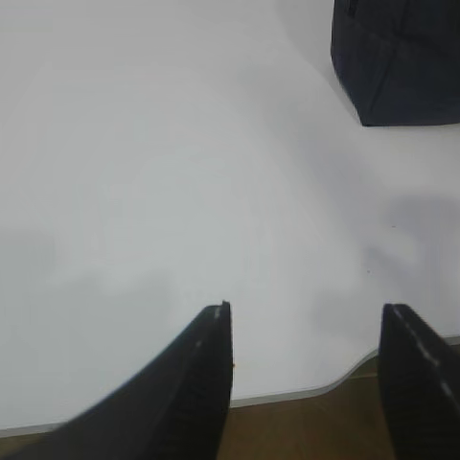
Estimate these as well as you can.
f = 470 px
For the fingers to line up with the bag @ 397,74, the hand should shift 8.2 cm to the right.
The bag @ 397,74 lies ahead of the gripper tips, along the gripper axis, by 32.8 cm.
As shown by the wrist cam, the gripper reaches the bag @ 397,74 in aim by moving up.
